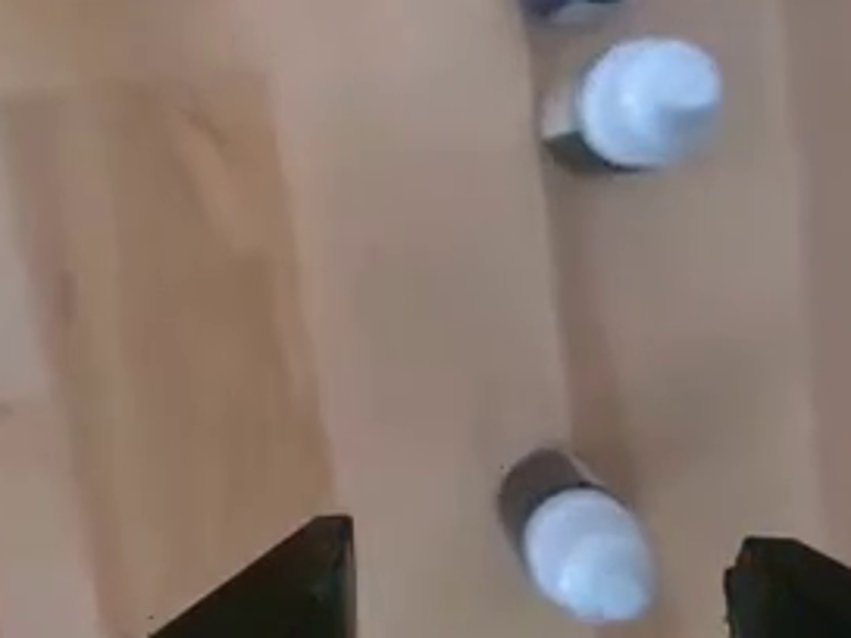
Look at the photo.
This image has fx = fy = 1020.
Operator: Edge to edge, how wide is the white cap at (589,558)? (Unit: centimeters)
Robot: Around 1.8 cm, I'd say.
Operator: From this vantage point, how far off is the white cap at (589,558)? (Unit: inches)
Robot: That's 6.0 in.
